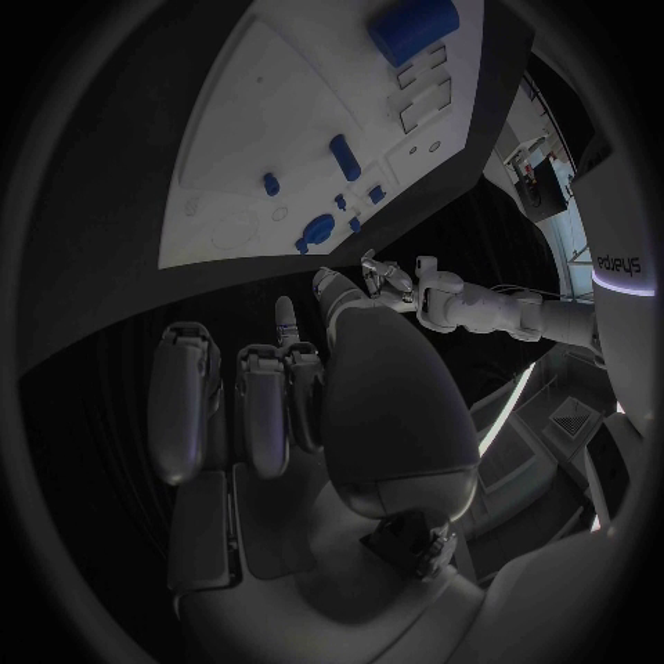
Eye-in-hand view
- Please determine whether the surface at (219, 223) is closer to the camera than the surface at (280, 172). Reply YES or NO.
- NO
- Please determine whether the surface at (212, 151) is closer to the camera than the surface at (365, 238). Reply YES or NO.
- YES
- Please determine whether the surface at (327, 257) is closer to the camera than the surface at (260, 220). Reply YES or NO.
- NO
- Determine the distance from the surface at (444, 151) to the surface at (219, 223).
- 0.380m
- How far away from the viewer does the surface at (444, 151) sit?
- 0.238m
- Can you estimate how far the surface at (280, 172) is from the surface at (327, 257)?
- 0.370m
